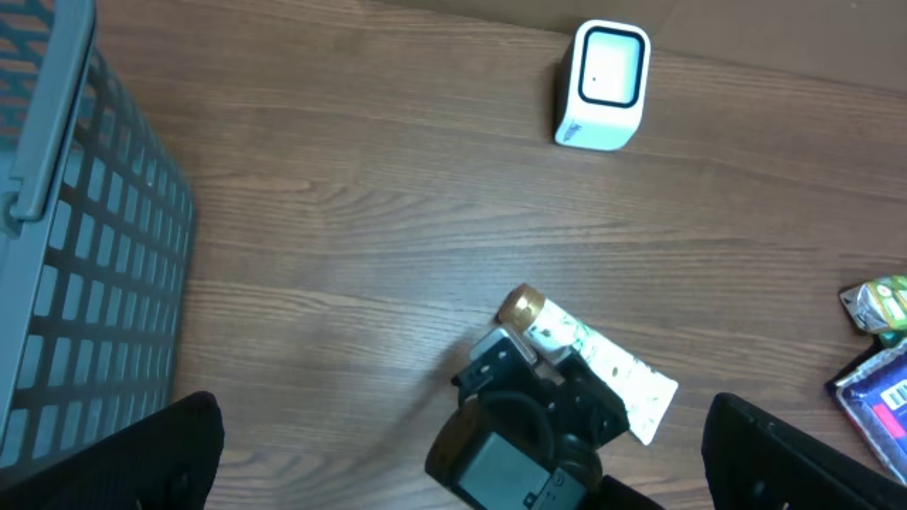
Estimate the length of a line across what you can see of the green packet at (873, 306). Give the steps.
Real size ~ 6.1 cm
Edge pixels: (873, 281), (873, 333)
Size in the image = 333 - 281 = 52 px
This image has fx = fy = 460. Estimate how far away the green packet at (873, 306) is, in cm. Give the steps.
Depth = focal length * real size / size in the image = 460 * 6.1 / 52 = 54.0 cm
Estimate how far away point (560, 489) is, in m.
0.265
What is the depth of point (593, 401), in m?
0.359
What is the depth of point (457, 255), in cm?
52.0
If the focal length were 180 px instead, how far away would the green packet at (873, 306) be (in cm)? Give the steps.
Depth = focal length * real size / size in the image = 180 * 6.1 / 52 = 21.1 cm
